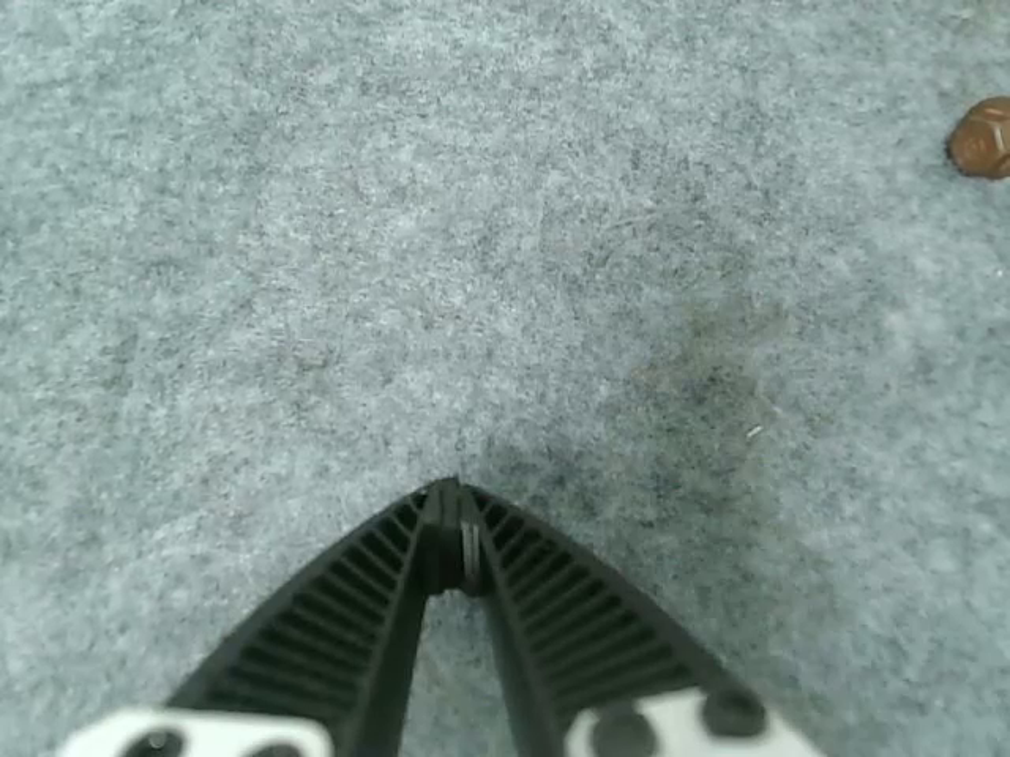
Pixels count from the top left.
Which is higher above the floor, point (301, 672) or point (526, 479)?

point (301, 672)

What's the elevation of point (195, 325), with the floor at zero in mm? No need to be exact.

0 millimeters

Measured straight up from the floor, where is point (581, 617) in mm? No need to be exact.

58 millimeters

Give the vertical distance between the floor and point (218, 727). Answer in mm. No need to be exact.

77 millimeters

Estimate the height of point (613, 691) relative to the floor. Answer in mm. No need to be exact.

69 millimeters

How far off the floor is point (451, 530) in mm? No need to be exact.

36 millimeters

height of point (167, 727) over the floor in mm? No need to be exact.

77 millimeters

